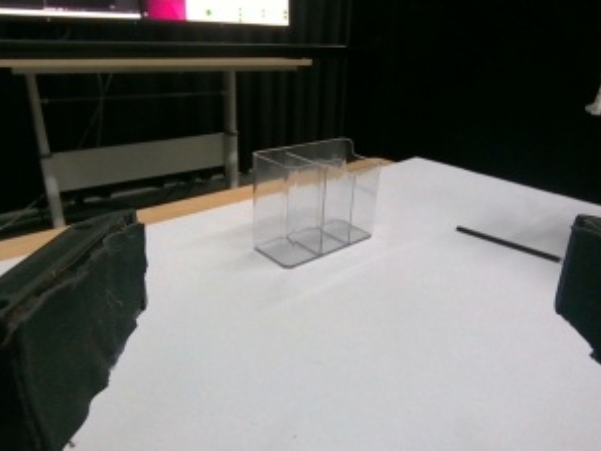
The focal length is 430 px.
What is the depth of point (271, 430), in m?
0.244
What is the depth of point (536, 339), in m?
0.331
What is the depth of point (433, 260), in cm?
44.4
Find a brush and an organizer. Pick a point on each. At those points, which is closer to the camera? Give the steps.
Brush: pixel (507, 244), depth ≈ 48.6 cm
Organizer: pixel (315, 202), depth ≈ 40.8 cm
Compare the depths: 40.8 < 48.6
Closer to the camera: organizer
